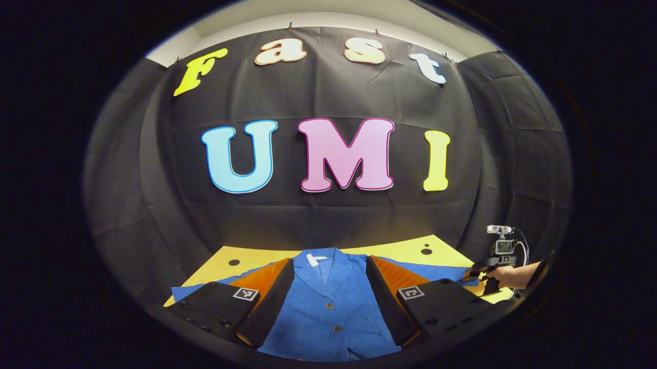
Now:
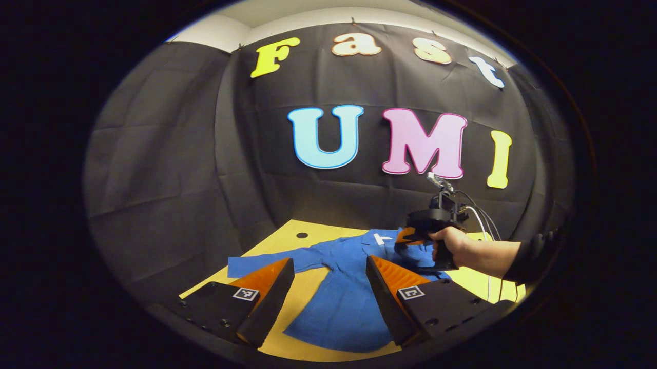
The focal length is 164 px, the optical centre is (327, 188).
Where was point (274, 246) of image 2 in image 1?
[208, 276]
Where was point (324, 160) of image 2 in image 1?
[239, 184]
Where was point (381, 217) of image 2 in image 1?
[309, 237]
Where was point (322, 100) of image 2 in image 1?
[235, 117]
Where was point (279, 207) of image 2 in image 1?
[209, 234]
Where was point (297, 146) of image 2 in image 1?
[212, 171]
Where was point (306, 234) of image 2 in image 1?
[238, 261]
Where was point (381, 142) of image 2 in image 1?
[299, 158]
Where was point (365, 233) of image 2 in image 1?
[298, 254]
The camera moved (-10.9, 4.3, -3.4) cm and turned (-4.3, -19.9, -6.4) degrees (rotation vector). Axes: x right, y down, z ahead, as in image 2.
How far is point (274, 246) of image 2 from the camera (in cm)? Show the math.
In image 1: (208, 276)
Lens distortion: too large to triangulate
Depth by eye ≈ 64.8 cm
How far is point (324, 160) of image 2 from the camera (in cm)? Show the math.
In image 1: (239, 184)
Lens distortion: too large to triangulate
Depth by eye ≈ 70.1 cm
